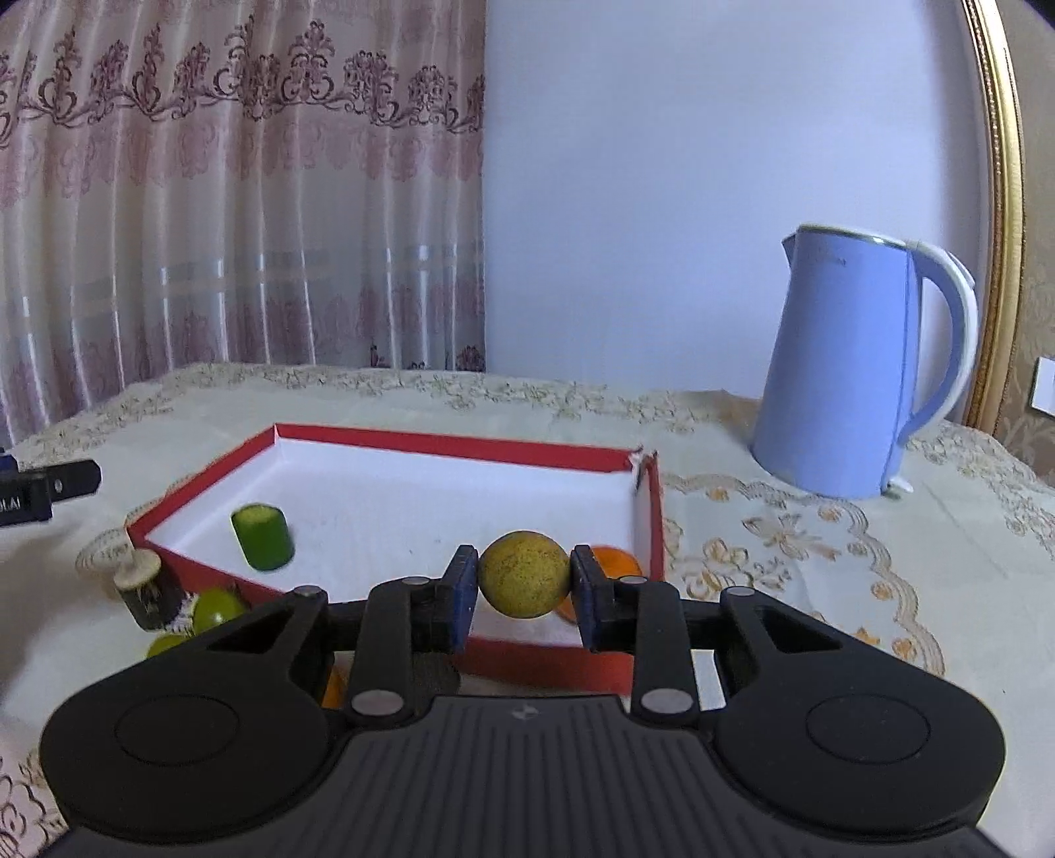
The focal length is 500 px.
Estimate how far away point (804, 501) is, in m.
0.364
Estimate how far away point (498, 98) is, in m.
1.113
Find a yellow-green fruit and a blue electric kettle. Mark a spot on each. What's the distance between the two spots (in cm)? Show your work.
Yellow-green fruit: at (525, 573), depth ≈ 12.9 cm
Blue electric kettle: at (837, 421), depth ≈ 35.6 cm
Offset in the image plane ≈ 26.8 cm
Depth offset = 35.6 − 12.9 = 22.7 cm
Straight-line distance = √(offset in the image plane² + depth offset²) = √(26.8² + 22.7²) = 35.1 cm
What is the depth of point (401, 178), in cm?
111.6
